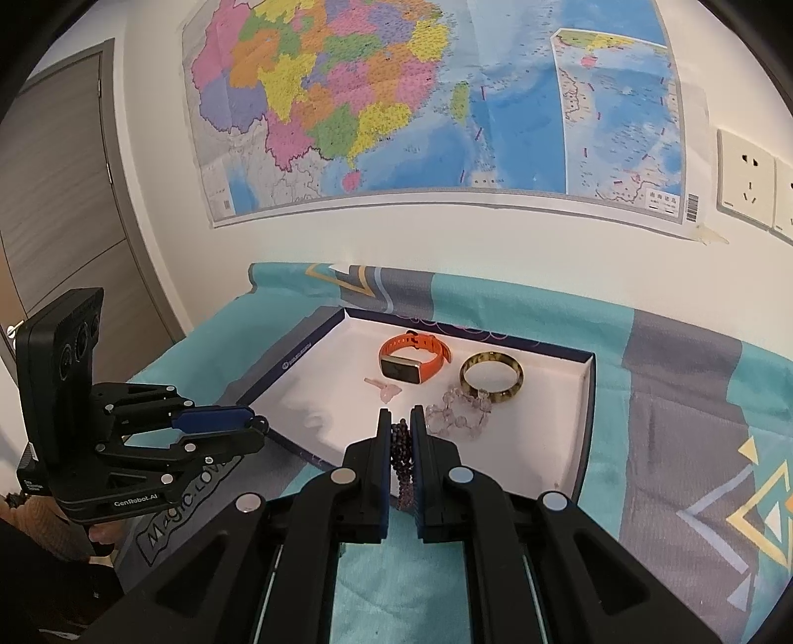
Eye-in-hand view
Input: Edge to edge, how wide is the orange watch?
Output: 0.068 m
Input: Measure the orange watch located at (403, 370) to the map located at (312, 101), straight line.
Output: 0.392 m
Input: Work out how far the orange watch is from the camera's viewpoint.
Output: 0.289 m
